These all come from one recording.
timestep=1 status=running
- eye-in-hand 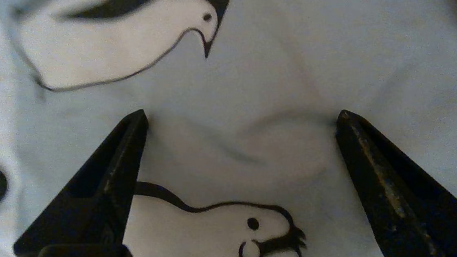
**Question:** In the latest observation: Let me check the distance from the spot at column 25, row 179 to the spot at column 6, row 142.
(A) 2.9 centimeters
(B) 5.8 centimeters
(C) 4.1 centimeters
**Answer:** B

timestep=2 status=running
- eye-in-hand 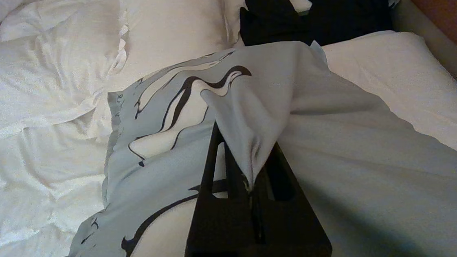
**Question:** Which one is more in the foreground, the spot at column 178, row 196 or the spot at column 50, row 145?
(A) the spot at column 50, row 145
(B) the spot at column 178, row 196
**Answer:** B

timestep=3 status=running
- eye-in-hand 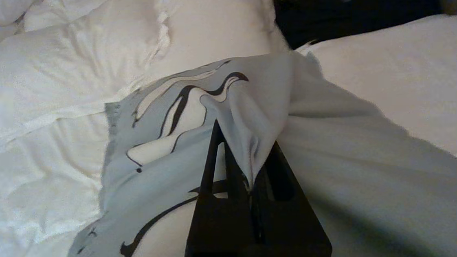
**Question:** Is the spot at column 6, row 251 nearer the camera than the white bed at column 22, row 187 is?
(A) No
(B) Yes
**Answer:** B

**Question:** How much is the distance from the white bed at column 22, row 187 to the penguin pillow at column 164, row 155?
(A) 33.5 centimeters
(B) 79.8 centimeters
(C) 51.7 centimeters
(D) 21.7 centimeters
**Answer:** B

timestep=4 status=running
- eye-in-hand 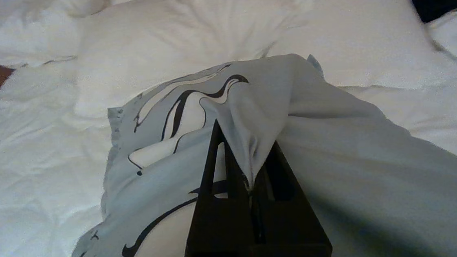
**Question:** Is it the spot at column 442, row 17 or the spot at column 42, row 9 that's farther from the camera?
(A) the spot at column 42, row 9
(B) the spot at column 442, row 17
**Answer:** A

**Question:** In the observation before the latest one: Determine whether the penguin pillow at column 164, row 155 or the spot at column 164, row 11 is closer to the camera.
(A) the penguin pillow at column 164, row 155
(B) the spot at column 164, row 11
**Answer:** A

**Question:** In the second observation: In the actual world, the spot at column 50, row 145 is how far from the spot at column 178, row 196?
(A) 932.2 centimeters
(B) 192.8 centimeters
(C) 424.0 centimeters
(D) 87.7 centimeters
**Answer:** D

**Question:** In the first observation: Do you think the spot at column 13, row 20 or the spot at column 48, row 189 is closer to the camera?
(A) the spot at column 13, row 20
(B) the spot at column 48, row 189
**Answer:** A

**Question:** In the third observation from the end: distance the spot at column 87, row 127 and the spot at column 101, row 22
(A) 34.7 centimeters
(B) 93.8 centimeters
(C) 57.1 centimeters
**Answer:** A

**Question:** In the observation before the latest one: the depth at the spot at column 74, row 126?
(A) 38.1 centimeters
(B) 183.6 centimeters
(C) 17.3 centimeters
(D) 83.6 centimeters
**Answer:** D

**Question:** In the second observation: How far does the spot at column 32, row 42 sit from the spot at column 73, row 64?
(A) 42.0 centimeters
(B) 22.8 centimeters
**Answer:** B

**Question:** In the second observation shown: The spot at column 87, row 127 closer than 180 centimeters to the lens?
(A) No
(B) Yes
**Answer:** B

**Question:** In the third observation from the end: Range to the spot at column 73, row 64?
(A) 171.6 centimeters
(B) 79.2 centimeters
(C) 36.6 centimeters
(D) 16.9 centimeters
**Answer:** B

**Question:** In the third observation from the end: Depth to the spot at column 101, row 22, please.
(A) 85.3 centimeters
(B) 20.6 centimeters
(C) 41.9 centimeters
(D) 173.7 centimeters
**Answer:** A

